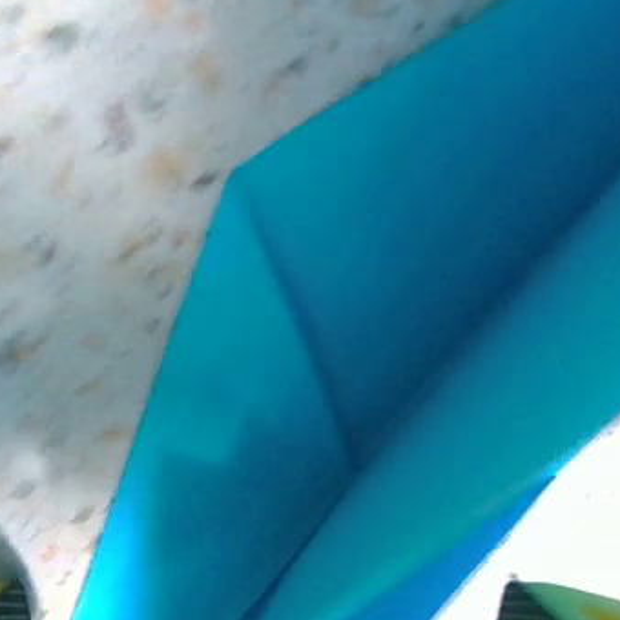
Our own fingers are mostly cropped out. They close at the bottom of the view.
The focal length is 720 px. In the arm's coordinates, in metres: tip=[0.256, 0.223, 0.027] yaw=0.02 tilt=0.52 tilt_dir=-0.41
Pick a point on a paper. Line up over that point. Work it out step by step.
Paper: pixel (434, 274)
Spot straight below the gripper: (222, 548)
Gap right in the image ≈ 0.030 m
Gap up in the image ≈ 0.037 m
Image right, in the arm's axes = (cos(yaw), sin(yaw)) = (cos(0.02), sin(0.02)) = (1.000, 0.020)
Image up, in the arm's axes = (-sin(yaw), cos(yaw)) = (-0.020, 1.000)
Move = gap right × image right + gap up × image up = 0.030 × (1.000, 0.020) + 0.037 × (-0.020, 1.000) = (0.029, 0.038) m
Target = tip + move = (0.256, 0.223) + (0.029, 0.038) = (0.285, 0.261) m
Distance to move = √(0.029² + 0.038²) = 0.048 m
Lined up before the move (within 0.02 m)? 0.048 ≥ 0.02, so no
